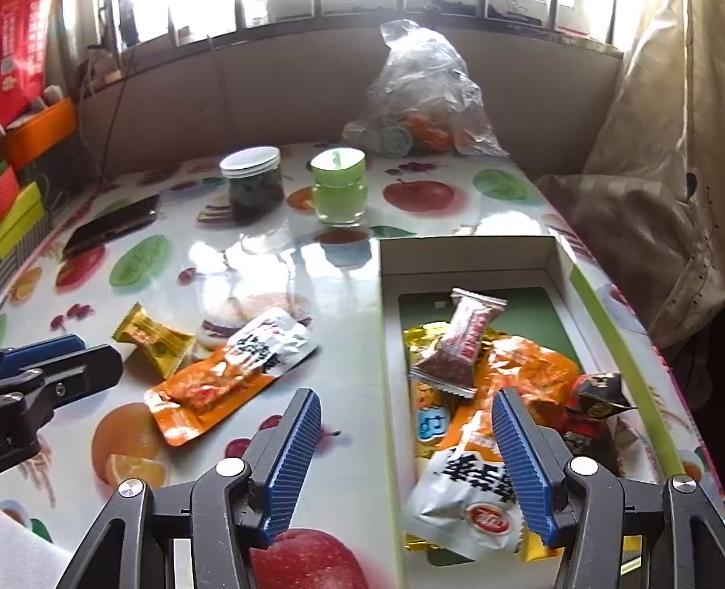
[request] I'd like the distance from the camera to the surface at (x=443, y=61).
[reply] The camera is 386 mm from the surface at (x=443, y=61).
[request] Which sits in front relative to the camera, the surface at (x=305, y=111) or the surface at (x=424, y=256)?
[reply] The surface at (x=424, y=256) is closest.
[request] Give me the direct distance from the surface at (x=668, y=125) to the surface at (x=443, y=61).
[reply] Approximately 449 mm.
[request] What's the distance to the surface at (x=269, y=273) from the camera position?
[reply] 306 mm, roughly.
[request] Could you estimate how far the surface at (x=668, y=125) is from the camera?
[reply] The camera is 423 mm from the surface at (x=668, y=125).
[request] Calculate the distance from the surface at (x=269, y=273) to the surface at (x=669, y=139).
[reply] About 691 mm.
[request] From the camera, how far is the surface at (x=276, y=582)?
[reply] 131 mm from the camera.
